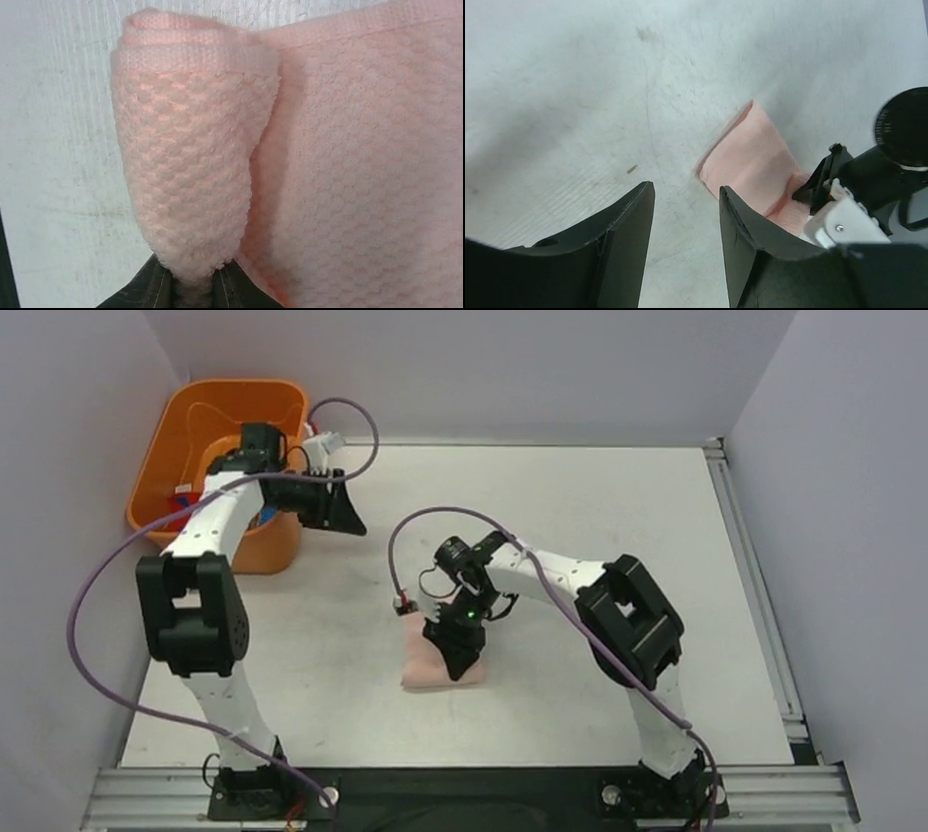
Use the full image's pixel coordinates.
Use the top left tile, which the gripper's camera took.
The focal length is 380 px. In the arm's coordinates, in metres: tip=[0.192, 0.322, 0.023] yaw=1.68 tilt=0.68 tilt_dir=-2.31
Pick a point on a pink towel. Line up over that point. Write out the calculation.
Pink towel: pixel (369, 154)
Spot straight below the gripper: (206, 240)
Error right in the image ~ 0.058 m
Error up in the image ~ 0.045 m
Image right, in the arm's axes = (cos(yaw), sin(yaw)) = (cos(1.68), sin(1.68)) = (-0.109, 0.994)
Image up, in the arm's axes = (-sin(yaw), cos(yaw)) = (-0.994, -0.109)
Move = error right * image right + error up * image up = 0.058 * (-0.109, 0.994) + 0.045 * (-0.994, -0.109) = (-0.051, 0.053) m
Goal = tip + move = (0.192, 0.322) + (-0.051, 0.053) = (0.141, 0.375) m
Length of the move = sqrt((-0.051)**2 + 0.053**2) = 0.074 m
Lined up before the move (within 0.02 m)? 0.074 >= 0.02, so no
